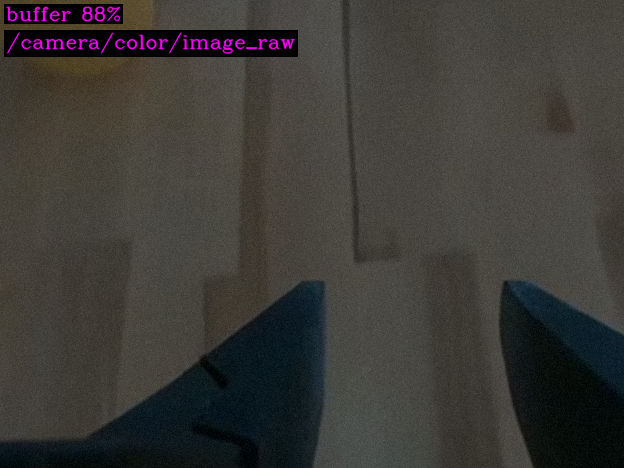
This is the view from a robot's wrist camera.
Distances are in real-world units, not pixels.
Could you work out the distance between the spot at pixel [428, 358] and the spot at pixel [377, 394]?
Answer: Roughly 2.1 cm in a straight line.
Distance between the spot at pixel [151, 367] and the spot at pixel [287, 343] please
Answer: Roughly 16.7 cm in a straight line.
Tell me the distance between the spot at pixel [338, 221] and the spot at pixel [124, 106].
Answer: Just about 11.3 cm.
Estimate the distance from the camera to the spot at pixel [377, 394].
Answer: 21.3 cm or so.
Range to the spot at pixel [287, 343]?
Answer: Looks like 8.0 cm.
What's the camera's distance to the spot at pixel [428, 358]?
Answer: I'd estimate 21.4 cm.
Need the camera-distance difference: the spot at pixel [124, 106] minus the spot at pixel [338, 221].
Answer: That's about 4.2 cm.
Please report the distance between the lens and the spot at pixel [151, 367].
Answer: Estimated at 23.4 cm.
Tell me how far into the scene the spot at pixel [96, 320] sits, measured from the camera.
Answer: Somewhere near 24.5 cm.
